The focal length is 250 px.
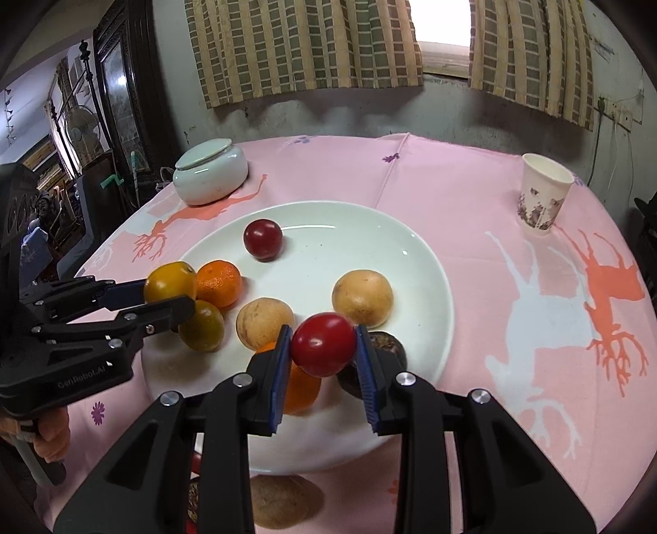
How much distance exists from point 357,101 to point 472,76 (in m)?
0.44

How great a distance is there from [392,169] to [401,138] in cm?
15.3

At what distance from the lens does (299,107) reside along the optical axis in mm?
870

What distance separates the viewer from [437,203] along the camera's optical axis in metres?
0.28

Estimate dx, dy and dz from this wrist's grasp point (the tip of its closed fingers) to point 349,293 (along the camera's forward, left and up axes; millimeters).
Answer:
(46, -15, 19)

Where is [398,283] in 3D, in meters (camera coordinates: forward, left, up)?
(0.205, -0.061, -0.013)

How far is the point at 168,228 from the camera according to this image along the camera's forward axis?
350 mm

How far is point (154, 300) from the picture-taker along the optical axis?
139mm

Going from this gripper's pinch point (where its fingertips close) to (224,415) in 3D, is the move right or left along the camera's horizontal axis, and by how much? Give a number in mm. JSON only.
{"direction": "left", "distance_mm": 30}

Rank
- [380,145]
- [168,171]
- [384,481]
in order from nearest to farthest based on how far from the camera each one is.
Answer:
[384,481] < [380,145] < [168,171]

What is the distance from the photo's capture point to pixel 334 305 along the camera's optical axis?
18.6 cm

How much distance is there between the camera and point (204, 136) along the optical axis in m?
1.12

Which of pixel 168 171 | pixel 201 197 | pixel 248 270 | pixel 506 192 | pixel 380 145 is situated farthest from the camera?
pixel 168 171

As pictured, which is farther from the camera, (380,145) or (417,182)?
(380,145)

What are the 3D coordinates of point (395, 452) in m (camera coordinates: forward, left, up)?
(0.123, -0.044, -0.116)

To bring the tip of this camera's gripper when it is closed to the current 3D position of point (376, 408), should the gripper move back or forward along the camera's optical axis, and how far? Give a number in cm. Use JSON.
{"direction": "back", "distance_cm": 6.0}

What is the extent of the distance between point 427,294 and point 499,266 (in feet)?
0.33

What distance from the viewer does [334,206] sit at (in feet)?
0.86

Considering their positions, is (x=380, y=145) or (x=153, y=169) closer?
(x=380, y=145)

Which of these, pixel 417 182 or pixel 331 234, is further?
pixel 417 182

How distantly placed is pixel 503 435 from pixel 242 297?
0.22m

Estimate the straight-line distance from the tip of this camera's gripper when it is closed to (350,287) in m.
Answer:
0.06

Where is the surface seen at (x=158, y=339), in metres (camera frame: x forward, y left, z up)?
(0.178, 0.145, -0.062)

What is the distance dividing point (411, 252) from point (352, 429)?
147 millimetres

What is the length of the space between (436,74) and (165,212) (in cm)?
88.5

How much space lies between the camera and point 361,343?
4.10 inches

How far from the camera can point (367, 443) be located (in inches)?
4.16
